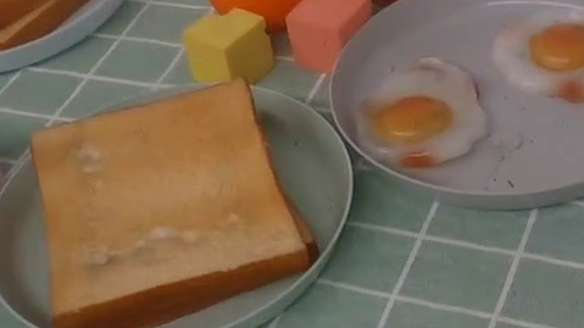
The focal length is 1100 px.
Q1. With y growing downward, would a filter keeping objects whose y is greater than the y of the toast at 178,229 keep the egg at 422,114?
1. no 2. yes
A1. 1.

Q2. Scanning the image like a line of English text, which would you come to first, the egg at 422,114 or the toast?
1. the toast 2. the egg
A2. 1.

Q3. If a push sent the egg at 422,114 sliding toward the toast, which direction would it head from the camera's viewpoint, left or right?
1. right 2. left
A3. 2.

